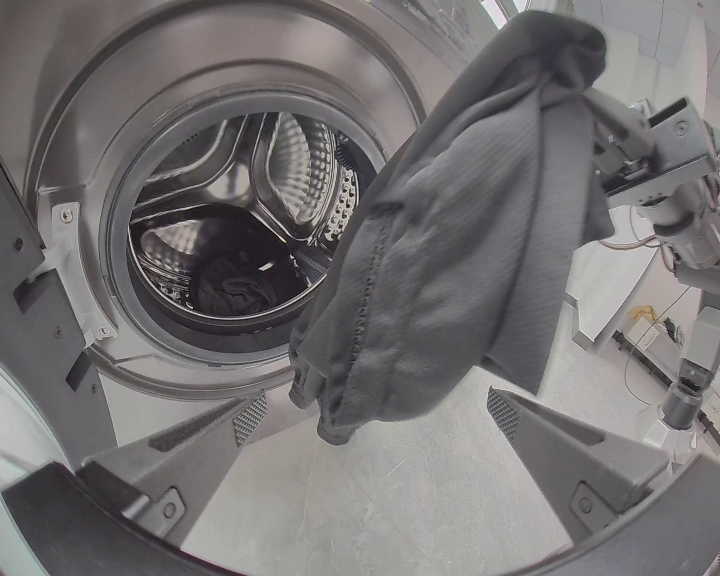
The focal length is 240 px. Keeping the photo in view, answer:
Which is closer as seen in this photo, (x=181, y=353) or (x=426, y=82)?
(x=426, y=82)

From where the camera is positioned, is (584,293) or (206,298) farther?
(584,293)

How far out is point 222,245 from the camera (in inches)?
18.81

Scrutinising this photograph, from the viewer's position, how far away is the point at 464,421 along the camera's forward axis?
0.638 m

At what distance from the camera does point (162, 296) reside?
9.41 inches

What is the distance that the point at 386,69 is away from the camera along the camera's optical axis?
6.49 inches

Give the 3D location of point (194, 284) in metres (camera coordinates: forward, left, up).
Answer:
(0.431, 0.342, 0.004)

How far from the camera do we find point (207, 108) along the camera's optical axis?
116 millimetres

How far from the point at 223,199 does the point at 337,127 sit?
0.332m

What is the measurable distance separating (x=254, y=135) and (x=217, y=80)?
0.300 metres

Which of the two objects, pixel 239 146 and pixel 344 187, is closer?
pixel 239 146

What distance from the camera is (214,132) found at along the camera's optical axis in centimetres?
31.6

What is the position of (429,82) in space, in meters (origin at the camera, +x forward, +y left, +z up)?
(0.188, -0.071, 0.215)

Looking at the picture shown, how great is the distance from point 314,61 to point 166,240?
1.420ft

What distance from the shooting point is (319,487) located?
41.2 centimetres

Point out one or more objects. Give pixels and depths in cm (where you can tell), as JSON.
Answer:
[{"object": "garment", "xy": [464, 228]}, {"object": "drum", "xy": [237, 201], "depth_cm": 42.3}]

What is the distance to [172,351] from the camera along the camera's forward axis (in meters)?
0.212

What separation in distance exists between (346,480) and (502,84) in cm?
63.6
